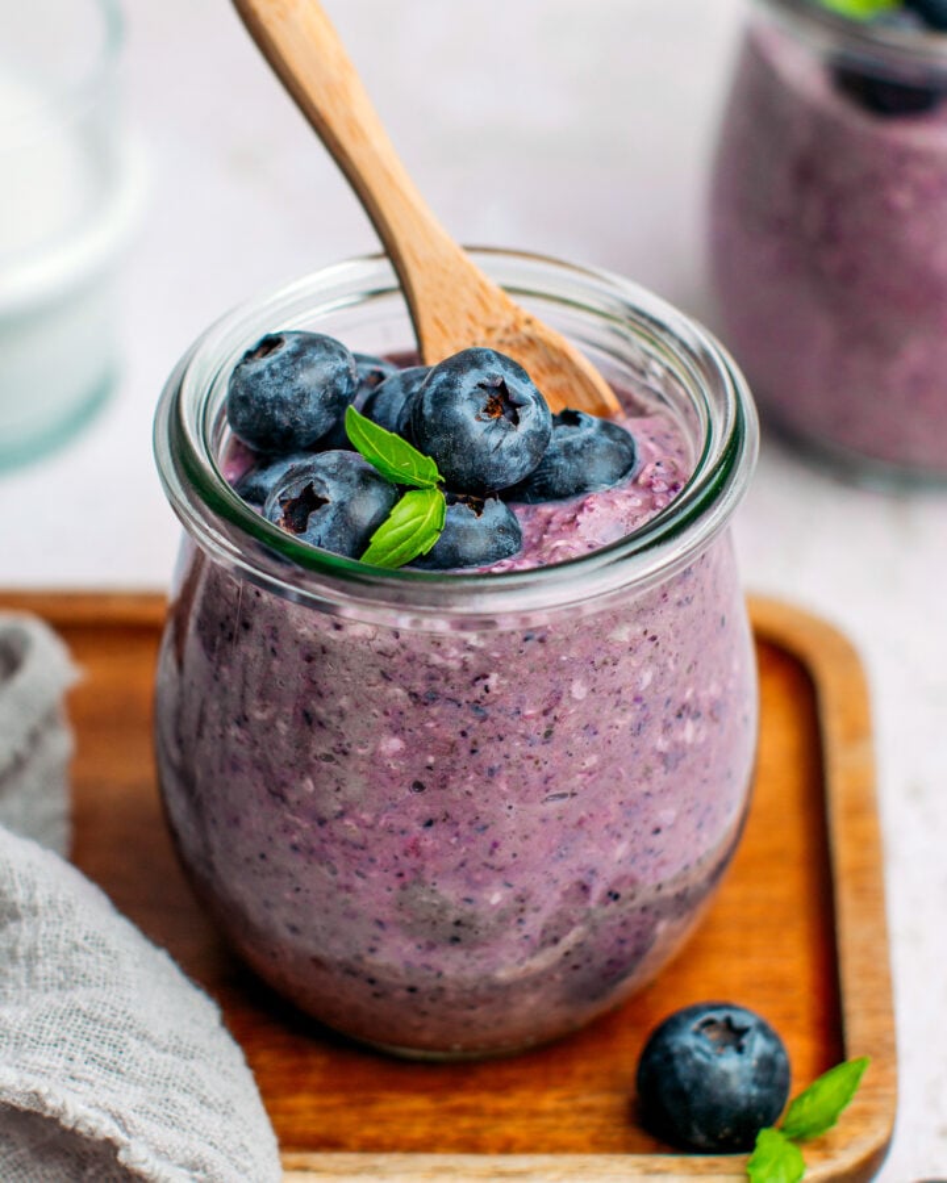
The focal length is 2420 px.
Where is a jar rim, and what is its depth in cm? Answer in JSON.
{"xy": [454, 589], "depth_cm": 26.4}
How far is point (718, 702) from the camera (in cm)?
29.8
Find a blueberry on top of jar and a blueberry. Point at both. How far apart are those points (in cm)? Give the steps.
Blueberry on top of jar: pixel (482, 421), depth ≈ 27.6 cm
Blueberry: pixel (712, 1078), depth ≈ 30.0 cm
Gap in the image plane ≈ 8.5 cm
Depth gap = 30.0 - 27.6 = 2.4 cm
Total distance = √(gap in the image plane² + depth gap²) = √(8.5² + 2.4²) = 8.8 cm
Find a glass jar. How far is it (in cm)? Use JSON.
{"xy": [459, 711], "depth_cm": 27.4}
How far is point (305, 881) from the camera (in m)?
0.29
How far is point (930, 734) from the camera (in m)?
0.40
